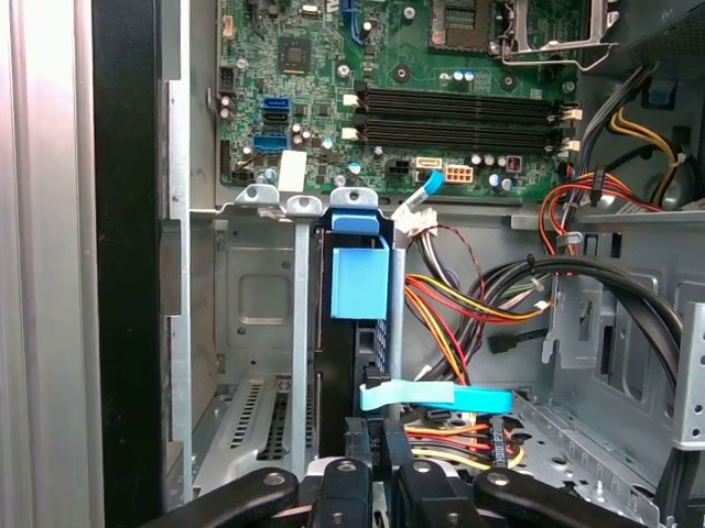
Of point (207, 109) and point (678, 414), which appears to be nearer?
point (678, 414)

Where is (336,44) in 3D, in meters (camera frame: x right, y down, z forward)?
(-0.011, -0.149, 0.286)

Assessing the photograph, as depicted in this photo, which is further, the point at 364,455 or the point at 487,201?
the point at 487,201

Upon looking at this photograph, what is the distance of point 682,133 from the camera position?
0.32m

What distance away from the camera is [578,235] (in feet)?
0.92

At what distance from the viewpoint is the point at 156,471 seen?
14.3 centimetres

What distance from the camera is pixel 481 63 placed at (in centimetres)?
29.6

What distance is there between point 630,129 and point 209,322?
0.30 m

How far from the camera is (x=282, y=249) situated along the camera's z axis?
30.9cm

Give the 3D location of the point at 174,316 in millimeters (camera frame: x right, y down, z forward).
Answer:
(-60, 16, 145)

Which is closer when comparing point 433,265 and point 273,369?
point 433,265

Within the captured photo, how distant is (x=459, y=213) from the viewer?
1.038 ft

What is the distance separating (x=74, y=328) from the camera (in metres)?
0.31

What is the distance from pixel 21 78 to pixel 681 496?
44.3cm

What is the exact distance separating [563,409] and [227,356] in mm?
246

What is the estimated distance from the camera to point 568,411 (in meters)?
0.31

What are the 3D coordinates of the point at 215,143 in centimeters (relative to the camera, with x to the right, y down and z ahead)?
(-9.0, -8.3, 28.5)

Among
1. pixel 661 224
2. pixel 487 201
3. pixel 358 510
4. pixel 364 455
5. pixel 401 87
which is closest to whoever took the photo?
pixel 358 510

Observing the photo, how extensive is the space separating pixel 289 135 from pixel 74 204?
0.16 metres

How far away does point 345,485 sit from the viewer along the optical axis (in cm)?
10.1

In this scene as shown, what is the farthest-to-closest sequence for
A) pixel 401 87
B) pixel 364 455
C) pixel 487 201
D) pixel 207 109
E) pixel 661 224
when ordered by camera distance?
pixel 487 201 → pixel 401 87 → pixel 207 109 → pixel 661 224 → pixel 364 455

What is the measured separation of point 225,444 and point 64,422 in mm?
181

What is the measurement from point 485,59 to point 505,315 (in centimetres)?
17.6
